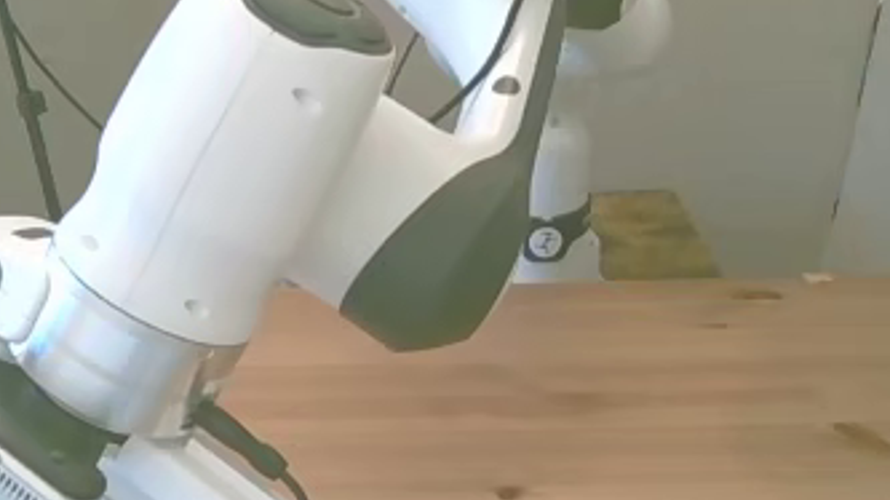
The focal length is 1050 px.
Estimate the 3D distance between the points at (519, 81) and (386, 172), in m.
0.12
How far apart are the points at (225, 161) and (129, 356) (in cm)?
8.2
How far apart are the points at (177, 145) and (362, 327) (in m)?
0.14
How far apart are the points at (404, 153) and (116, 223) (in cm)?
13.3
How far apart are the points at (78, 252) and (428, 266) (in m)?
0.14
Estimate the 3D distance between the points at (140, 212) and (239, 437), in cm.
9.9
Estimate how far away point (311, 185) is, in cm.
37.5
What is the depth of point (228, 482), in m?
0.42
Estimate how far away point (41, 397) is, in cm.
41.0
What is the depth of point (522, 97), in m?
0.52
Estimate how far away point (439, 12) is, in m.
0.58
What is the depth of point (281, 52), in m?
0.35
